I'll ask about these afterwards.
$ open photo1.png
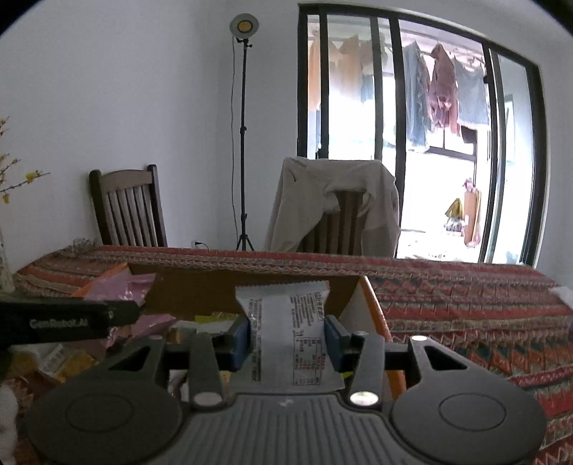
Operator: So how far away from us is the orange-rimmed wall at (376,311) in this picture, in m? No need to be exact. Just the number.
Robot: 0.2
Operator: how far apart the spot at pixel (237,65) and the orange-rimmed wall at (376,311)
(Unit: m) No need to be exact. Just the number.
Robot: 1.9
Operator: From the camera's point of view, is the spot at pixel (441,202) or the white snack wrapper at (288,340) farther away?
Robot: spot at pixel (441,202)
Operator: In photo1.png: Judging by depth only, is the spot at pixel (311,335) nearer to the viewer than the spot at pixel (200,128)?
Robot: yes
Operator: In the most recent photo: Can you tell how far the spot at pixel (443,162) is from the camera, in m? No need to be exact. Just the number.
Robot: 3.0
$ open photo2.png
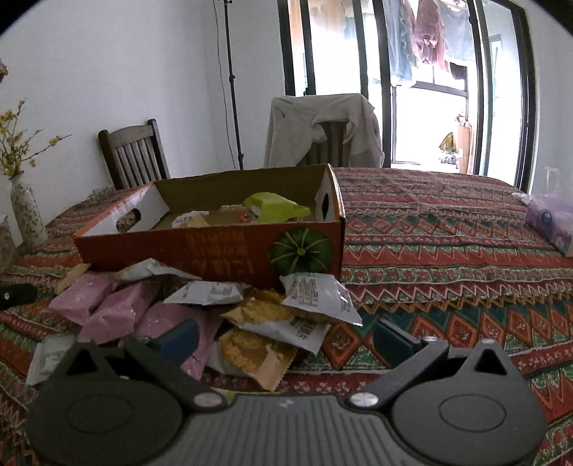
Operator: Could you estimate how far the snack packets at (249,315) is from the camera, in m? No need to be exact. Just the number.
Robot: 0.2
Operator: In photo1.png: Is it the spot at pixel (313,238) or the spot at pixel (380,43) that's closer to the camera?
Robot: spot at pixel (313,238)
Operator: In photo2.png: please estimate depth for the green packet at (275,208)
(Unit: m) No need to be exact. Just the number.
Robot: 0.3
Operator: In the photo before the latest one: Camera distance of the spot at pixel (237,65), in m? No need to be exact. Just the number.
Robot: 1.4
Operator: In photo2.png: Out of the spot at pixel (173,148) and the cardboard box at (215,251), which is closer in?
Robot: cardboard box at (215,251)
